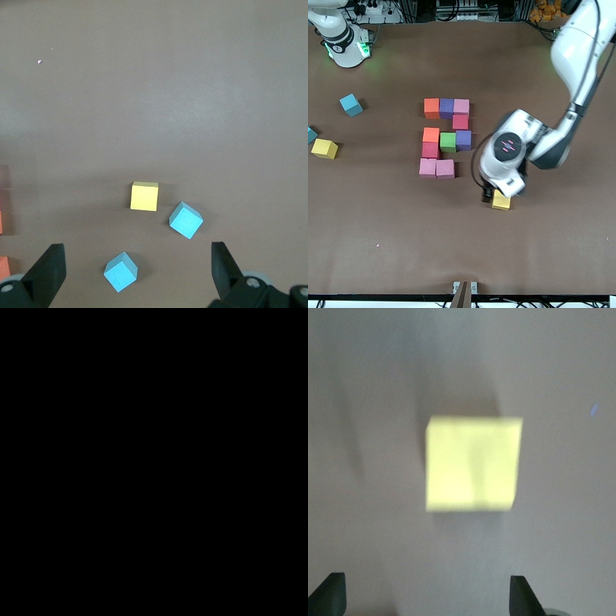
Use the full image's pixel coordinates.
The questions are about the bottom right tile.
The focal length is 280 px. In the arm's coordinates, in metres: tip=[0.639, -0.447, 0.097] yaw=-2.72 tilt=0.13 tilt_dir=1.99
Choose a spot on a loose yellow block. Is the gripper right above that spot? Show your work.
Loose yellow block: pixel (474, 464)
Going straight down, the gripper lands at: (434, 527)
Gap right in the picture ≈ 0.031 m
Gap up in the picture ≈ 0.067 m
Picture right, in the arm's axes = (cos(yaw), sin(yaw)) = (cos(-2.72), sin(-2.72)) = (-0.912, -0.409)
Picture up, in the arm's axes = (-sin(yaw), cos(yaw)) = (0.409, -0.912)
Move = gap right × picture right + gap up × picture up = 0.031 × (-0.912, -0.409) + 0.067 × (0.409, -0.912) = (-0.001, -0.074) m
Target = tip + move = (0.639, -0.447) + (-0.001, -0.074) = (0.638, -0.521) m
Distance to move = √((-0.001)² + (-0.074)²) = 0.074 m
Lined up (within 0.02 m)? 0.074 ≥ 0.02, so no
